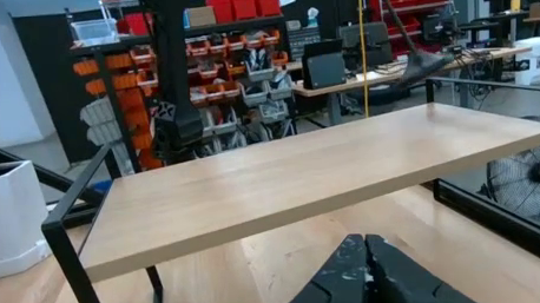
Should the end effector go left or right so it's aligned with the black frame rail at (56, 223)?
left
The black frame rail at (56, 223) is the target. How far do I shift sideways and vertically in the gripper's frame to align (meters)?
left by 0.166, down by 0.042
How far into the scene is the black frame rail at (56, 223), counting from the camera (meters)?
0.218
